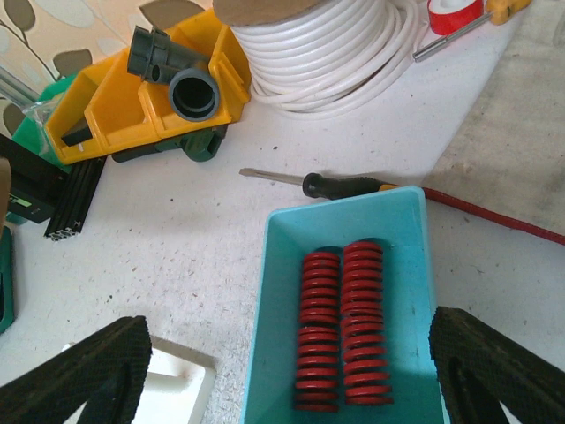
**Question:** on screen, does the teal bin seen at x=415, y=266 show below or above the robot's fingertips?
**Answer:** Above.

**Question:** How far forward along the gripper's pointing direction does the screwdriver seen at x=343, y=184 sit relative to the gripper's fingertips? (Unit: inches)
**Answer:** 8.0 in.

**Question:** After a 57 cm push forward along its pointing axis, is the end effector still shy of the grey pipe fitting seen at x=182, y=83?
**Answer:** No.

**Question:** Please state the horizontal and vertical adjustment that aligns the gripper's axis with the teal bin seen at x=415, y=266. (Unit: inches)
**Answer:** 3.8 in to the right and 3.1 in down.

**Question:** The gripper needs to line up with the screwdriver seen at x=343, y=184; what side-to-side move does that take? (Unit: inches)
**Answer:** 2.0 in to the right.

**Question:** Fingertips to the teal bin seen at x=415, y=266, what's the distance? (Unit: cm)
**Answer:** 18.7 cm.

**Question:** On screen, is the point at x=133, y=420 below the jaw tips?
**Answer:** Yes.

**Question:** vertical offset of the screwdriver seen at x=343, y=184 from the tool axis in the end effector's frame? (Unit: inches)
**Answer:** 1.6 in down.

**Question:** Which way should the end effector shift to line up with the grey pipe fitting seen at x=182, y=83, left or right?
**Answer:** Left.

